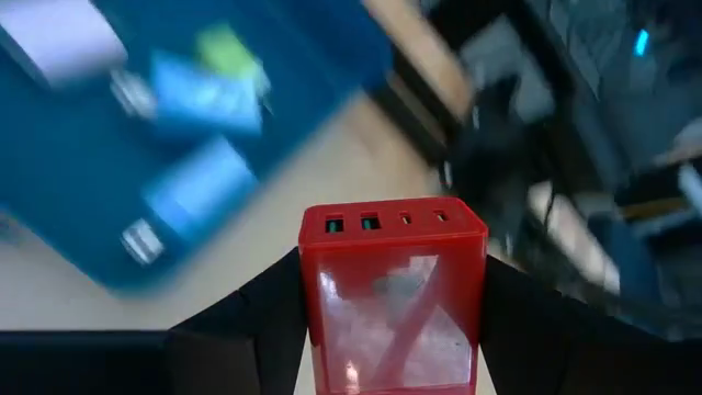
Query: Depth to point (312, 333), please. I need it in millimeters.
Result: 89 mm
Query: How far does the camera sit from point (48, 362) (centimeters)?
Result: 3.6 cm
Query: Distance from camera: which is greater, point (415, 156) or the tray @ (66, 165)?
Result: point (415, 156)
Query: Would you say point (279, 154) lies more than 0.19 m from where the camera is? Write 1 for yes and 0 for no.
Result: 1
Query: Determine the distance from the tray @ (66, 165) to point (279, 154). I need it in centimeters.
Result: 12.9 cm
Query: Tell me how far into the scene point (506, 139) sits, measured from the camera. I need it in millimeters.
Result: 395 mm
